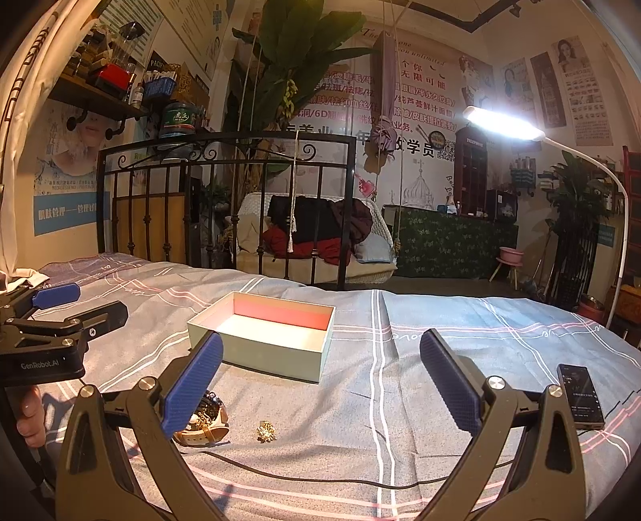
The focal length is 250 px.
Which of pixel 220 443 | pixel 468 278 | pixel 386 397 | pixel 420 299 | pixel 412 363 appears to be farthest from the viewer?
pixel 468 278

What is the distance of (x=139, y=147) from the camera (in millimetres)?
817

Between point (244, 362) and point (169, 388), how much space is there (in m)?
0.259

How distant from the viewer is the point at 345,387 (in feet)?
0.879

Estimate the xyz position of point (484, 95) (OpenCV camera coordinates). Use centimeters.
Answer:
(248.2, -247.0, 246.0)

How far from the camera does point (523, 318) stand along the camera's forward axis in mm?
428

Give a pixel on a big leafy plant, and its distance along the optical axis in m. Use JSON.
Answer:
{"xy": [304, 52], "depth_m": 1.535}

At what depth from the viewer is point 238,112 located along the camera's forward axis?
2169mm

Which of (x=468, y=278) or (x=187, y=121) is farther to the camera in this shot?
(x=468, y=278)

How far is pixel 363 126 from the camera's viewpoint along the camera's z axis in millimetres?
2523

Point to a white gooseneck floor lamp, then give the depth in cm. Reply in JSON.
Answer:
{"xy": [504, 124], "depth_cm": 33.3}

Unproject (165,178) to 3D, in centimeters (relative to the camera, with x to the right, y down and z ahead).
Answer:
(-70.5, -37.0, 92.8)

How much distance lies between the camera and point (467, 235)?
7.971 ft

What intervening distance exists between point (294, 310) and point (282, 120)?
2.046 meters

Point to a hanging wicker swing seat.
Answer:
(318, 270)

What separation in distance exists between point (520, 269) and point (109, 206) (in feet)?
12.695

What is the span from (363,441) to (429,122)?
10.893 ft

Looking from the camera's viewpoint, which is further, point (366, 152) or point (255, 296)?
point (366, 152)

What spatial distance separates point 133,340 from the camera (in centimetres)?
28.7

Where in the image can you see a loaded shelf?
(96, 96)

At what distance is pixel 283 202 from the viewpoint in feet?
5.707
